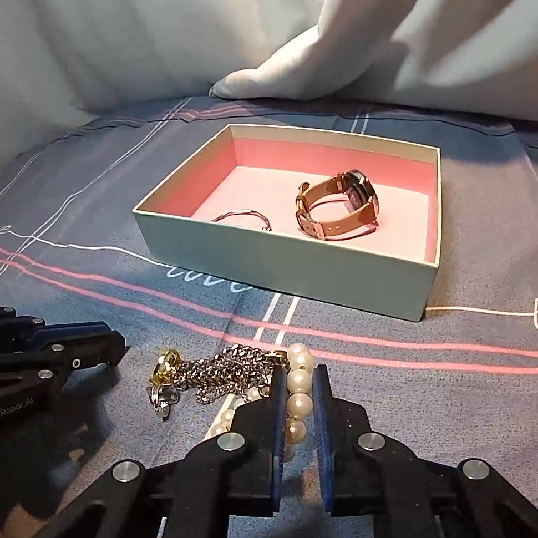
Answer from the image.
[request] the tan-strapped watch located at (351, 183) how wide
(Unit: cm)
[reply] 6.3 cm
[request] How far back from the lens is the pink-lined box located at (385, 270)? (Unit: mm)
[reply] 180 mm
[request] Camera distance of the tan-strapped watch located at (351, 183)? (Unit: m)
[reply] 0.257 m
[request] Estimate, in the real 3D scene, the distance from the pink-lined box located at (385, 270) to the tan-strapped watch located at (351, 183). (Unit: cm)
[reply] 10.6 cm
